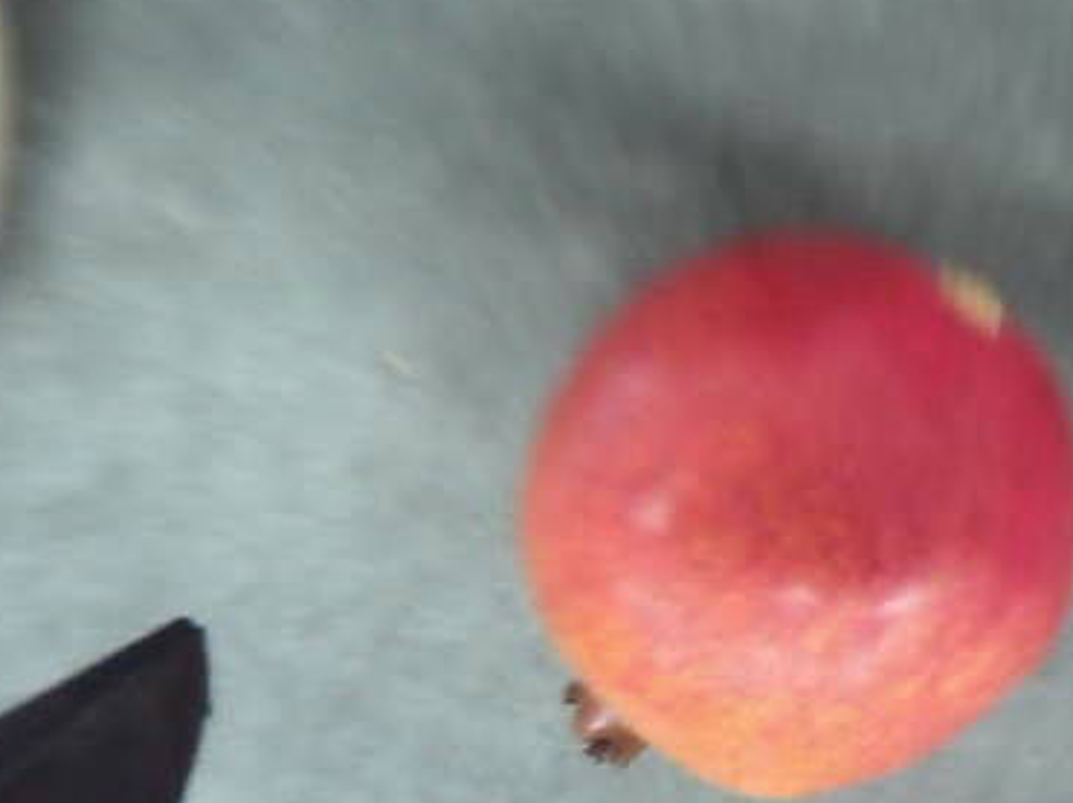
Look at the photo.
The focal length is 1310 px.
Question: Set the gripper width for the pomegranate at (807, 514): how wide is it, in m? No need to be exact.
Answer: 0.08 m

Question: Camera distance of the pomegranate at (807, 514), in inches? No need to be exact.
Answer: 6 in

